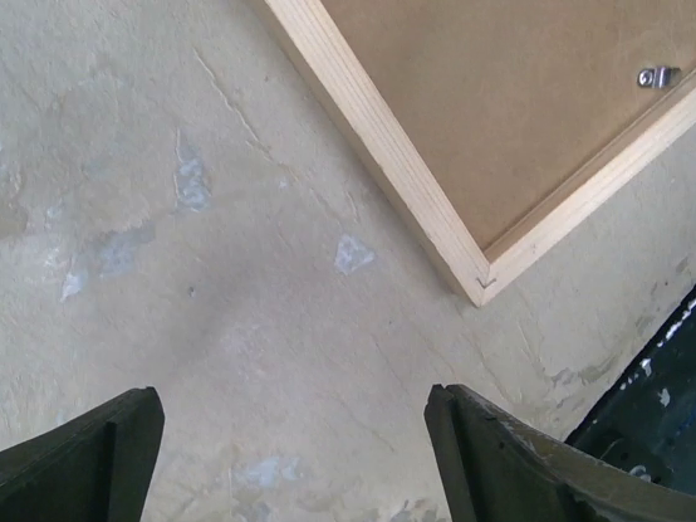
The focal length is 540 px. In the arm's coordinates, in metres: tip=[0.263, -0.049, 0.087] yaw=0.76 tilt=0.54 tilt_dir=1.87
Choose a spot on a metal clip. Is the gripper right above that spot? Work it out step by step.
Metal clip: at (657, 76)
Spot straight below the gripper: (256, 303)
Offset right in the image ≈ 0.169 m
Offset up in the image ≈ 0.089 m
Image right, in the arm's axes = (cos(yaw), sin(yaw)) = (cos(0.76), sin(0.76)) = (0.725, 0.689)
Image up, in the arm's axes = (-sin(yaw), cos(yaw)) = (-0.689, 0.725)
Move = offset right × image right + offset up × image up = 0.169 × (0.725, 0.689) + 0.089 × (-0.689, 0.725) = (0.061, 0.181) m
Goal = tip + move = (0.263, -0.049) + (0.061, 0.181) = (0.324, 0.132) m
Length of the move = √(0.061² + 0.181²) = 0.191 m
Lined up (within 0.02 m)? 0.191 ≥ 0.02, so no
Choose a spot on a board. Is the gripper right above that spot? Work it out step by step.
Board: at (498, 118)
Spot straight below the gripper: (256, 303)
Offset right in the image ≈ 0.096 m
Offset up in the image ≈ 0.072 m
Image right, in the arm's axes = (cos(yaw), sin(yaw)) = (cos(0.76), sin(0.76)) = (0.725, 0.689)
Image up, in the arm's axes = (-sin(yaw), cos(yaw)) = (-0.689, 0.725)
Move = offset right × image right + offset up × image up = 0.096 × (0.725, 0.689) + 0.072 × (-0.689, 0.725) = (0.020, 0.118) m
Goal = tip + move = (0.263, -0.049) + (0.020, 0.118) = (0.283, 0.069) m
Length of the move = √(0.020² + 0.118²) = 0.120 m
Lined up (within 0.02 m)? 0.120 ≥ 0.02, so no
